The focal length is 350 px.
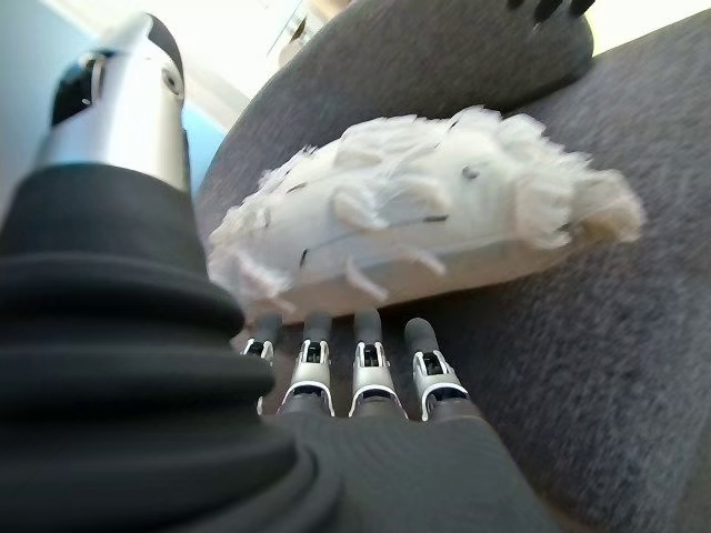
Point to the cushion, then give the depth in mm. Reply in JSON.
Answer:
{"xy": [421, 239], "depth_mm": 340}

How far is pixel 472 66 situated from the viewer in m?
0.625

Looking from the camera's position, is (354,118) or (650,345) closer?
(650,345)

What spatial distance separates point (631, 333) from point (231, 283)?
38.9 centimetres

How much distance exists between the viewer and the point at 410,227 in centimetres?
34.1

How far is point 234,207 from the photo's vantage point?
2.302 feet

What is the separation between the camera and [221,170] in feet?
2.480

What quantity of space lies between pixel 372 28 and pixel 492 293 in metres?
0.554

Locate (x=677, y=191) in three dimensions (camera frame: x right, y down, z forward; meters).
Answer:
(0.342, -0.058, 0.346)

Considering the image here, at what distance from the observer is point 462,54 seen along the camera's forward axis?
0.620 meters

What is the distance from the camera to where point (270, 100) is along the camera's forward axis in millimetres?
798

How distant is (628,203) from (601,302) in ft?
0.343

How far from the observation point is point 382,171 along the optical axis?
0.365m

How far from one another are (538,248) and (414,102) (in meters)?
0.517

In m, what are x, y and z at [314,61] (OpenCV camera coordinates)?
(-0.034, -0.412, 0.762)

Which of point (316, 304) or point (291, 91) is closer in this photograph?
point (316, 304)

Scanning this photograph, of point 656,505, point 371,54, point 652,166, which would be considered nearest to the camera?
point 656,505

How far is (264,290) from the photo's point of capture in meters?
0.380
